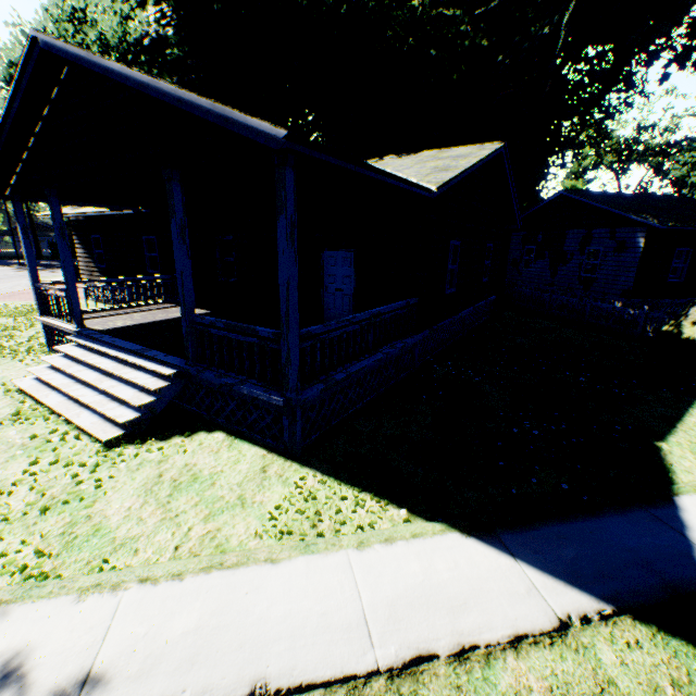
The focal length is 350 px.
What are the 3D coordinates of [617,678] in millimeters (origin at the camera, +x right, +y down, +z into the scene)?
(2145, 2630, 2773)

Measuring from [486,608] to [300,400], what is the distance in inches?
132

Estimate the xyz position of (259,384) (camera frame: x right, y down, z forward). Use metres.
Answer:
(-1.47, 0.60, 5.76)

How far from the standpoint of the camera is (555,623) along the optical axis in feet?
10.4

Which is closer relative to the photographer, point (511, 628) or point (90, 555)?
point (511, 628)

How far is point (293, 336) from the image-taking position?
5.12 metres

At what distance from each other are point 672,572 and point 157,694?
501cm

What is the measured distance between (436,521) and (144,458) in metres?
4.58

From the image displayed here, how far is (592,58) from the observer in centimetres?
1680

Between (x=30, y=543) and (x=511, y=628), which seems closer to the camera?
(x=511, y=628)

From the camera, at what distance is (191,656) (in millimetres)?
2859

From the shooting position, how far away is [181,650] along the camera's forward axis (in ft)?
9.50

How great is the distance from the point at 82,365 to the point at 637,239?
2262 cm

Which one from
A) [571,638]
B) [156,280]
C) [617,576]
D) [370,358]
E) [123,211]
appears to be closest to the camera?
[571,638]

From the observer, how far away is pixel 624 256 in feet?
57.2

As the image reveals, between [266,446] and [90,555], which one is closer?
[90,555]

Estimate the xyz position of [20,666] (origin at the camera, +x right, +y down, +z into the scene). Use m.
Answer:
(-2.61, 2.53, 2.77)

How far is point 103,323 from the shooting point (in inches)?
403

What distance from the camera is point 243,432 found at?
6344 mm

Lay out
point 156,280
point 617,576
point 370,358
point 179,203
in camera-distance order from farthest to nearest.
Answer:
point 156,280 > point 370,358 > point 179,203 > point 617,576

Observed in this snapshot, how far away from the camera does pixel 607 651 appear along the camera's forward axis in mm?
2951

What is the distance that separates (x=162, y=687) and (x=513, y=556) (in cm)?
348

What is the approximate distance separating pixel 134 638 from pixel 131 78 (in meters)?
6.66
